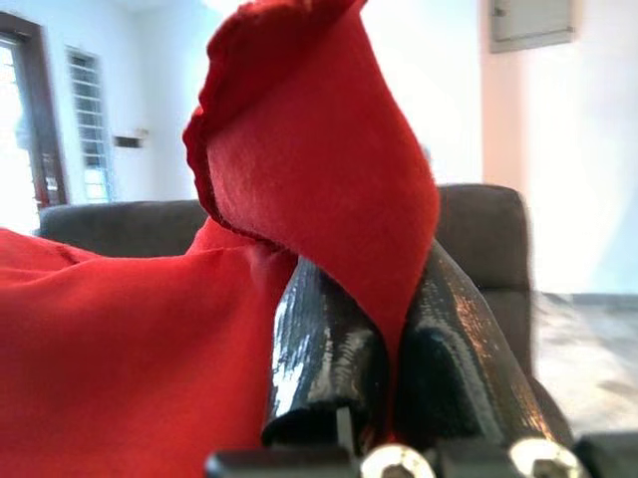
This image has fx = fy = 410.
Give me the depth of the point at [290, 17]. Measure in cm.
Close to 7.5 cm.
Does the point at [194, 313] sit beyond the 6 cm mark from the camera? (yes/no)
Yes
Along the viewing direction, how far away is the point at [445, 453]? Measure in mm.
57 mm or so.
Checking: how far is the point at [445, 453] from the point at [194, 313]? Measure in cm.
That's roughly 5.5 cm.
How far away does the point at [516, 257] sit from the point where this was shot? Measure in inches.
31.8 in, roughly.
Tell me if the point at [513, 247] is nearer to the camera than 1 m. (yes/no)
Yes
